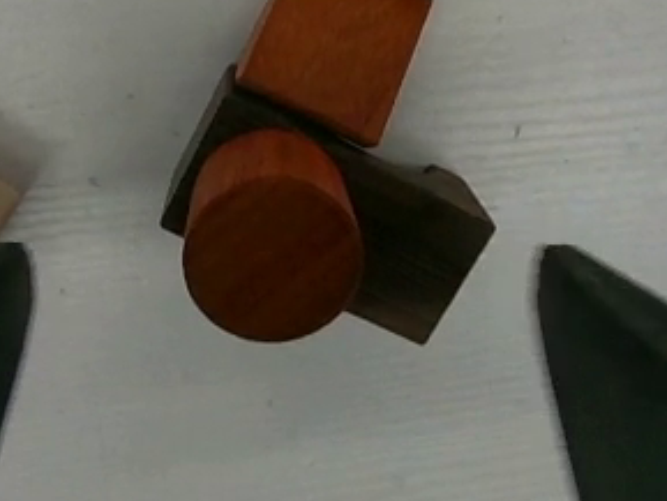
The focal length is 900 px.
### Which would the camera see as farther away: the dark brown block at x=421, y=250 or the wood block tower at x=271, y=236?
the dark brown block

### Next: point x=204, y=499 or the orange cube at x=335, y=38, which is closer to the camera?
the orange cube at x=335, y=38

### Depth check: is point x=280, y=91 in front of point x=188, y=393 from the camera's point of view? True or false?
true

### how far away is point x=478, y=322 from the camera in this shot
22.4 centimetres

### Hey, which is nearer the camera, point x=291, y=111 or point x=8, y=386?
point x=8, y=386

